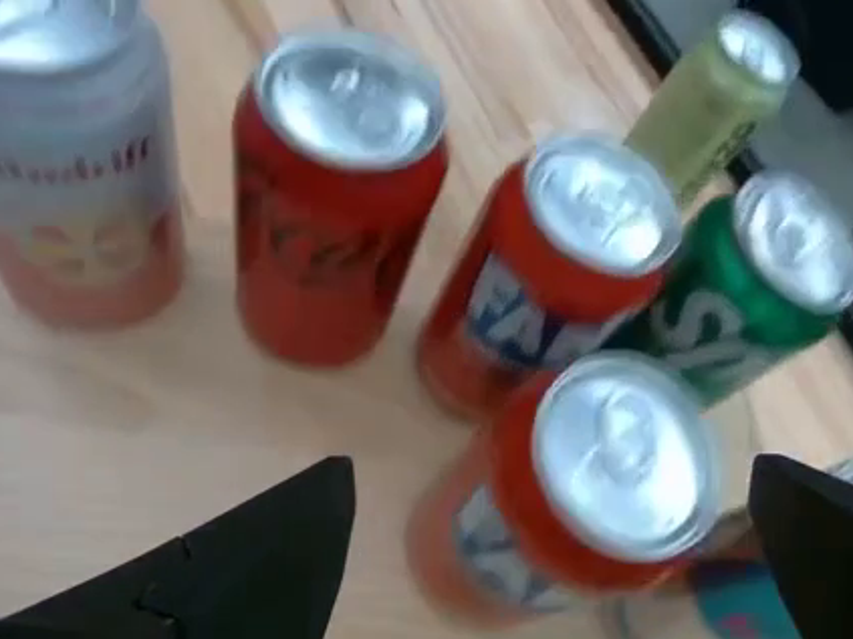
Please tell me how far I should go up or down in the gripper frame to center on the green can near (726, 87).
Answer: up 75 mm
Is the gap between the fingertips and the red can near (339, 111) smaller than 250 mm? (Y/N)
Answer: Y
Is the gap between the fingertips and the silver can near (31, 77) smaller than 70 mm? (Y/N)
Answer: N
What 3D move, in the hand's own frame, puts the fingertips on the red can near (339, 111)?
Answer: left 56 mm, up 59 mm, forward 101 mm
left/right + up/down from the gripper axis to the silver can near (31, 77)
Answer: left 126 mm, up 67 mm
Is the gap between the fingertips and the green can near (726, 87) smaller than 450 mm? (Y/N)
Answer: Y
